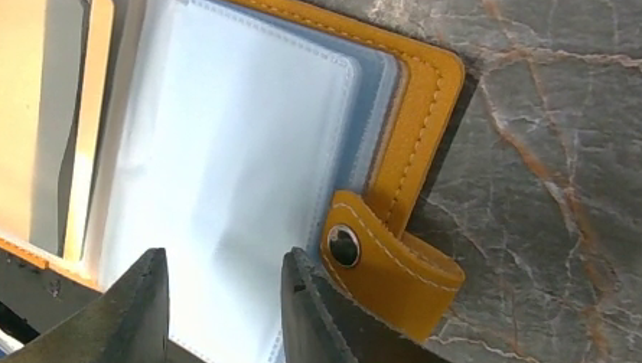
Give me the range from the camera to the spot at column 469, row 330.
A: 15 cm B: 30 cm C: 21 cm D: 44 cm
A: 15 cm
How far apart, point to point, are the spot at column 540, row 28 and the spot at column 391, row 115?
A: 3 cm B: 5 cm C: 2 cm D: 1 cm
A: 3 cm
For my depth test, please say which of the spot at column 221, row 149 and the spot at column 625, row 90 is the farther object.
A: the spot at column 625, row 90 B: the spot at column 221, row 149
B: the spot at column 221, row 149
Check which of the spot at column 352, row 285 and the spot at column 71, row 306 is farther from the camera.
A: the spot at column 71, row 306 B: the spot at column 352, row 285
A: the spot at column 71, row 306
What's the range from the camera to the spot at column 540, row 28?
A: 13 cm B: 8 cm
A: 13 cm
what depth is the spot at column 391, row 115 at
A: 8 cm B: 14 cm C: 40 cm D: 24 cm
B: 14 cm
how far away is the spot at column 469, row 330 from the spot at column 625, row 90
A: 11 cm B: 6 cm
B: 6 cm
